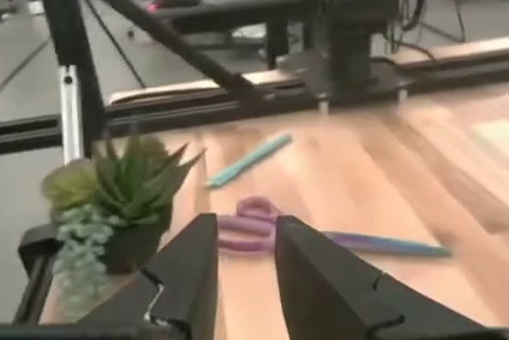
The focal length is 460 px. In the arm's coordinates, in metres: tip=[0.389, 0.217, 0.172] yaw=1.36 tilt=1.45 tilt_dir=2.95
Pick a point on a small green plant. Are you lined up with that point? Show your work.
Small green plant: pixel (140, 173)
Spot straight below the gripper: below the image
Gap right in the image ≈ -0.072 m
Gap up in the image ≈ 0.212 m
Image right, in the arm's axes = (cos(yaw), sin(yaw)) = (cos(1.36), sin(1.36)) = (0.209, 0.978)
Image up, in the arm's axes = (-sin(yaw), cos(yaw)) = (-0.978, 0.209)
Move = gap right · image right + gap up · image up = -0.072 · (0.209, 0.978) + 0.212 · (-0.978, 0.209) = (-0.222, -0.026) m
New position = tip + move = (0.389, 0.217) + (-0.222, -0.026) = (0.167, 0.191) m
Length of the move = √((-0.222)² + (-0.026)²) = 0.224 m
Lined up (within 0.02 m)? 0.224 ≥ 0.02, so no
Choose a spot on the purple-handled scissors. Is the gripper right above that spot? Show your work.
Purple-handled scissors: pixel (253, 220)
Spot straight below the gripper: below the image
Gap right in the image ≈ 0.012 m
Gap up in the image ≈ 0.248 m
Image right, in the arm's axes = (cos(yaw), sin(yaw)) = (cos(1.36), sin(1.36)) = (0.209, 0.978)
Image up, in the arm's axes = (-sin(yaw), cos(yaw)) = (-0.978, 0.209)
Move = gap right · image right + gap up · image up = 0.012 · (0.209, 0.978) + 0.248 · (-0.978, 0.209) = (-0.240, 0.064) m
New position = tip + move = (0.389, 0.217) + (-0.240, 0.064) = (0.149, 0.281) m
Length of the move = √((-0.240)² + 0.064²) = 0.248 m
Lined up (within 0.02 m)? 0.248 ≥ 0.02, so no
